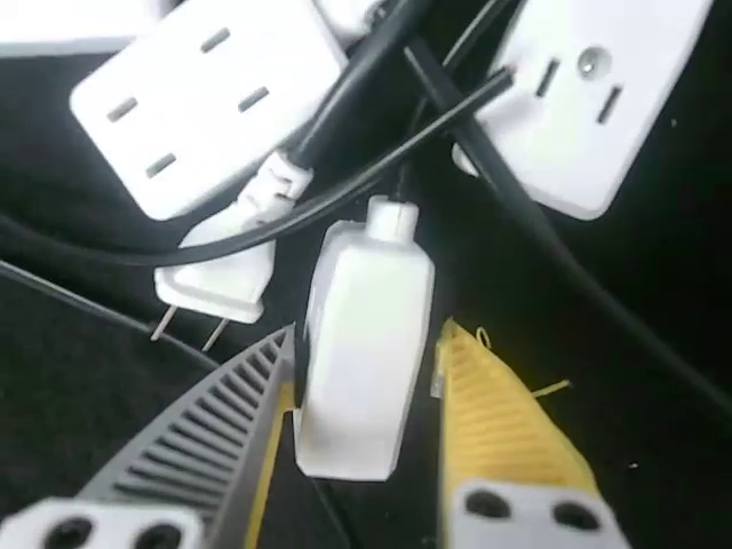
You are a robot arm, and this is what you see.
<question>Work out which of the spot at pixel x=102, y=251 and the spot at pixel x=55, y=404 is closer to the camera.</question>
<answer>the spot at pixel x=102, y=251</answer>
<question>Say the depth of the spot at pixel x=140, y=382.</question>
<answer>approx. 14.1 cm</answer>
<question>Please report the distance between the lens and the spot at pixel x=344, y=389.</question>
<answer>approx. 11.6 cm</answer>
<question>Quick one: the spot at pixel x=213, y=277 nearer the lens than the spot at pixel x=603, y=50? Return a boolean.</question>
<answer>false</answer>
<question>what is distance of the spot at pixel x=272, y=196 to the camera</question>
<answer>approx. 10.8 cm</answer>
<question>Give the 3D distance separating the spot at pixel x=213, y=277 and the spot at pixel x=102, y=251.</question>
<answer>approx. 2.9 cm</answer>
